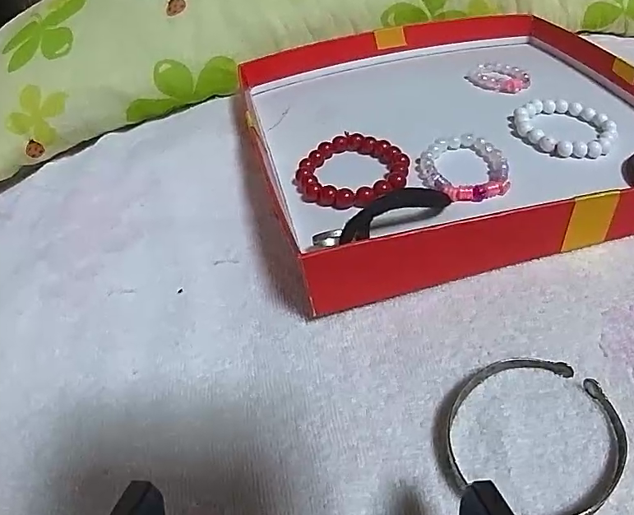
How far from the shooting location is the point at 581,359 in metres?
0.166

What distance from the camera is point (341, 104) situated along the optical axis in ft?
1.129

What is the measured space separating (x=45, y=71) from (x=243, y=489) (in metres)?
0.405

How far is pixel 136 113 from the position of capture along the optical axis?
0.413 m

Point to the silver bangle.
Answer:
(538, 442)

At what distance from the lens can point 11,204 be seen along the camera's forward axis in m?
0.369

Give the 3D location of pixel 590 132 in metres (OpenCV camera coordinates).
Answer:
(0.167, -0.085, 0.275)

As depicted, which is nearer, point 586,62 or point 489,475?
point 489,475

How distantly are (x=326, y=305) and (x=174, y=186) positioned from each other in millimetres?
163

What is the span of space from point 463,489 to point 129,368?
0.476 ft

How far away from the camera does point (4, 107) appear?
387 mm

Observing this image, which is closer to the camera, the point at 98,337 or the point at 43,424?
the point at 43,424

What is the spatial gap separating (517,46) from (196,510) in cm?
42.9

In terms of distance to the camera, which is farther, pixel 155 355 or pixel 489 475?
pixel 155 355

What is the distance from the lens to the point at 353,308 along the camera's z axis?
20.6cm

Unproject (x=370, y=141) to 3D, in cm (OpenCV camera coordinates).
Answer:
(3.0, -6.7, 28.4)

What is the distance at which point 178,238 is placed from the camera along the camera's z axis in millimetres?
269

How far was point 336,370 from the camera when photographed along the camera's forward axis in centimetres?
18.5
